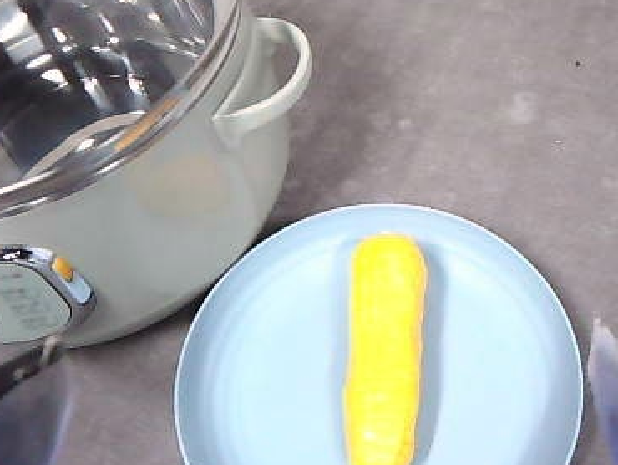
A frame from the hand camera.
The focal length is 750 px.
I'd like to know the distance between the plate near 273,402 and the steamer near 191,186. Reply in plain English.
Around 12.0 centimeters.
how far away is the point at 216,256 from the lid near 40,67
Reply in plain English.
17.9 centimeters or so.
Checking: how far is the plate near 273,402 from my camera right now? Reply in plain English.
Roughly 39.1 centimeters from the viewpoint.
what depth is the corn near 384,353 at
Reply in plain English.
The corn near 384,353 sits about 36.1 centimeters away.
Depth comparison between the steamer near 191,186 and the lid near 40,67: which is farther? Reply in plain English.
The lid, I'd say.
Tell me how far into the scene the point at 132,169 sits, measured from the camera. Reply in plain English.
Approximately 33.4 centimeters.
